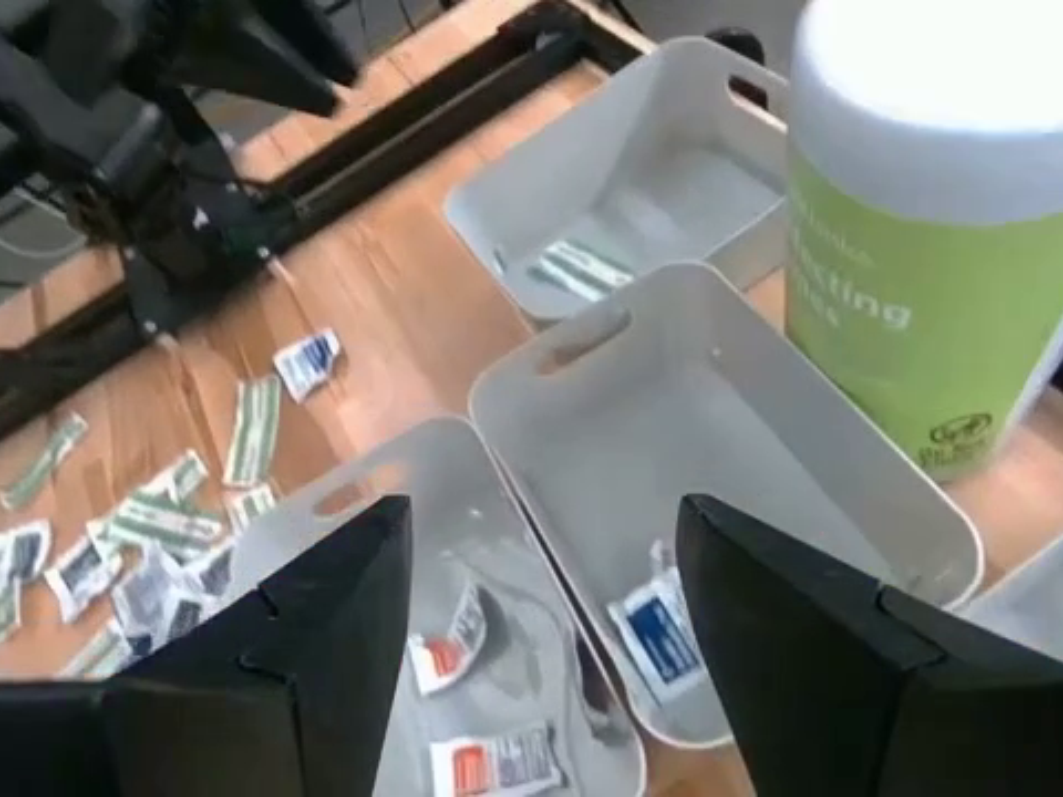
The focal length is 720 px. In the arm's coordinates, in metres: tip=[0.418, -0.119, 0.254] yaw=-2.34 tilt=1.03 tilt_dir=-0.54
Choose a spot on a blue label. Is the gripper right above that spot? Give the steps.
Blue label: pixel (667, 649)
Where the gripper would land: (727, 775)
Error right in the picture: about -0.016 m
Error up in the picture: about 0.051 m
Picture right, in the arm's axes = (cos(yaw), sin(yaw)) = (cos(-2.34), sin(-2.34)) = (-0.696, -0.718)
Picture up, in the arm's axes = (-sin(yaw), cos(yaw)) = (0.718, -0.696)
Move = error right * picture right + error up * picture up = -0.016 * (-0.696, -0.718) + 0.051 * (0.718, -0.696) = (0.048, -0.024) m
Target = tip + move = (0.418, -0.119) + (0.048, -0.024) = (0.466, -0.143) m
Distance to move = sqrt(0.048^2 + (-0.024)^2) = 0.054 m
Lined up (within 0.02 m)? 0.054 >= 0.02, so no
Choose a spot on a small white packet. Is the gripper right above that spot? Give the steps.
Small white packet: pixel (441, 654)
Where the gripper would land: (727, 775)
Error right in the picture: about -0.131 m
Error up in the picture: about 0.062 m
Picture right, in the arm's axes = (cos(yaw), sin(yaw)) = (cos(-2.34), sin(-2.34)) = (-0.696, -0.718)
Picture up, in the arm's axes = (-sin(yaw), cos(yaw)) = (0.718, -0.696)
Move = error right * picture right + error up * picture up = -0.131 * (-0.696, -0.718) + 0.062 * (0.718, -0.696) = (0.136, 0.051) m
Target = tip + move = (0.418, -0.119) + (0.136, 0.051) = (0.554, -0.068) m
Distance to move = sqrt(0.136^2 + 0.051^2) = 0.145 m
Lined up (within 0.02 m)? 0.145 >= 0.02, so no
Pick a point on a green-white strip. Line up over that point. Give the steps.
Green-white strip: pixel (260, 395)
Where the gripper would land: (727, 775)
Error right in the picture: about -0.277 m
Error up in the picture: about 0.256 m
Picture right, in the arm's axes = (cos(yaw), sin(yaw)) = (cos(-2.34), sin(-2.34)) = (-0.696, -0.718)
Picture up, in the arm's axes = (-sin(yaw), cos(yaw)) = (0.718, -0.696)
Move = error right * picture right + error up * picture up = -0.277 * (-0.696, -0.718) + 0.256 * (0.718, -0.696) = (0.377, 0.021) m
Target = tip + move = (0.418, -0.119) + (0.377, 0.021) = (0.795, -0.098) m
Distance to move = sqrt(0.377^2 + 0.021^2) = 0.378 m
Already lined up (within 0.02 m)? 0.378 >= 0.02, so no
